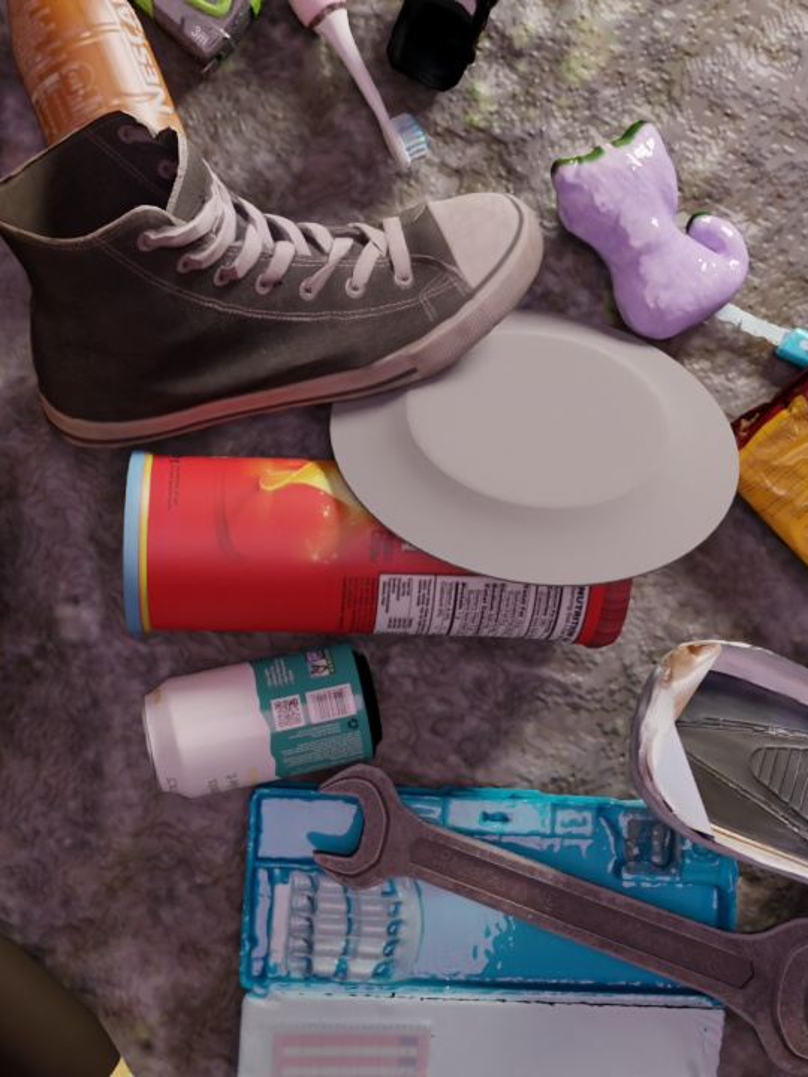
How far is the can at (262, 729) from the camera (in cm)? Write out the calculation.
Edge pixels: (146, 743), (375, 696)
Physical size across the line of sight ≈ 10.5 cm
Apparent size = √((375 − 146)² + (743 − 696)²) = 234 px
Focal length ≈ 1370 px
Depth = focal length × physical size / apparent size = 1370 × 10.5 / 234 = 61.5 cm
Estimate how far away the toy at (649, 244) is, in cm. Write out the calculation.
Edge pixels: (601, 145), (709, 317)
Physical size across the line of sight ≈ 9.7 cm
Apparent size = √((709 − 601)² + (317 − 145)²) = 203 px
Depth = focal length × physical size / apparent size = 1370 × 9.7 / 203 = 65.5 cm
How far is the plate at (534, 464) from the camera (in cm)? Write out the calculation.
Edge pixels: (331, 446), (737, 446)
Physical size across the line of sight ≈ 17.7 cm
Apparent size = 737 − 331 = 406 px
Depth = focal length × physical size / apparent size = 1370 × 17.7 / 406 = 59.7 cm
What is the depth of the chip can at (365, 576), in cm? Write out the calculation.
Edge pixels: (122, 567), (630, 583)
Physical size across the line of sight ≈ 22.6 cm
Apparent size = √((630 − 122)² + (583 − 567)²) = 508 px
Depth = focal length × physical size / apparent size = 1370 × 22.6 / 508 = 60.9 cm
